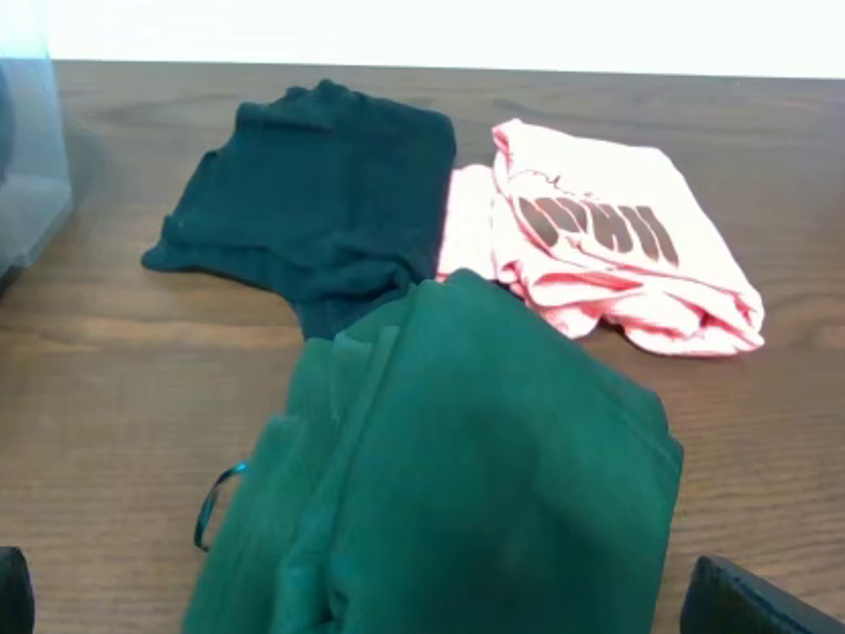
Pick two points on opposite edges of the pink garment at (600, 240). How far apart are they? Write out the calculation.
Actual span: about 15.7 cm
Opposite edges: (447, 208), (740, 270)
Span in pixels = sqrt((740 - 447)^2 + (270 - 208)^2) = 299 px
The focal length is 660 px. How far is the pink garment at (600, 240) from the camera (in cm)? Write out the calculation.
Distance = focal length * actual span / span in pixels = 660 * 15.7 / 299 = 34.7 cm
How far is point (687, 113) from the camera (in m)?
0.522
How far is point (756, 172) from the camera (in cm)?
45.9
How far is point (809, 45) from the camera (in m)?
0.572
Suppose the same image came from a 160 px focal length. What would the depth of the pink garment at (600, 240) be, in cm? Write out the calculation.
Distance = focal length * actual span / span in pixels = 160 * 15.7 / 299 = 8.4 cm
